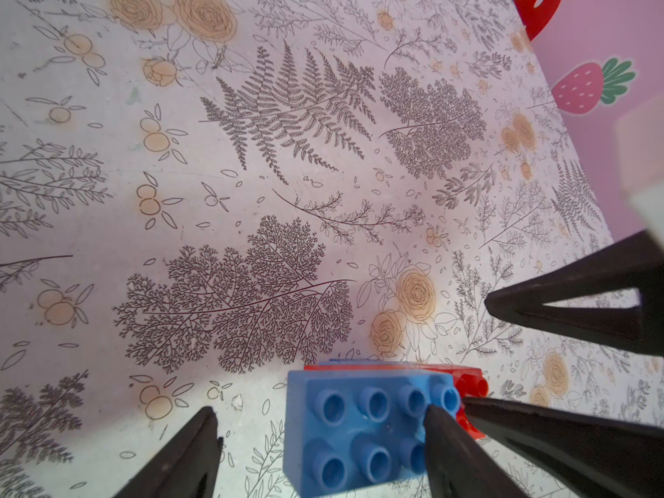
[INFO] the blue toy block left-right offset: 0.010 m right
